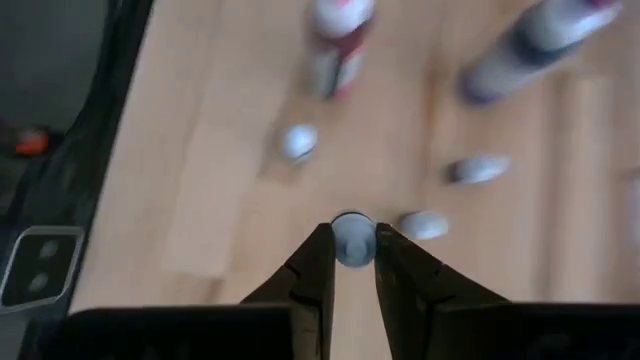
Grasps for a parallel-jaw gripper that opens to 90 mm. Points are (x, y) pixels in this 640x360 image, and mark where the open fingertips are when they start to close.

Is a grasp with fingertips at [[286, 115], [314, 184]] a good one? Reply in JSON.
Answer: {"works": true}

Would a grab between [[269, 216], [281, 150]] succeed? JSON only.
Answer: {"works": false, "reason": "finger_hits_object"}

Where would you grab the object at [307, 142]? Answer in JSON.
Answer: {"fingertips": [[265, 149], [332, 148]]}

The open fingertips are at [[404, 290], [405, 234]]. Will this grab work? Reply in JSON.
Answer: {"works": false, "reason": "finger_hits_object"}

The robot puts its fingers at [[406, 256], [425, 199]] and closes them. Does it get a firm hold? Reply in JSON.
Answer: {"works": true}

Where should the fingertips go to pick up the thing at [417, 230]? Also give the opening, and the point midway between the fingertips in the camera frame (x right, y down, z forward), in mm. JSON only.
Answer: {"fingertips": [[411, 199], [414, 252]], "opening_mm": 36, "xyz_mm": [59, 30, 220]}

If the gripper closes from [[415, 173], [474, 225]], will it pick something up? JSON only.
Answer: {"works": false, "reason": "misses"}

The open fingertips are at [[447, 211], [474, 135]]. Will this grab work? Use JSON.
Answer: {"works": true}

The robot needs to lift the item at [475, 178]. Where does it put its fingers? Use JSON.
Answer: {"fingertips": [[439, 200], [488, 148]]}

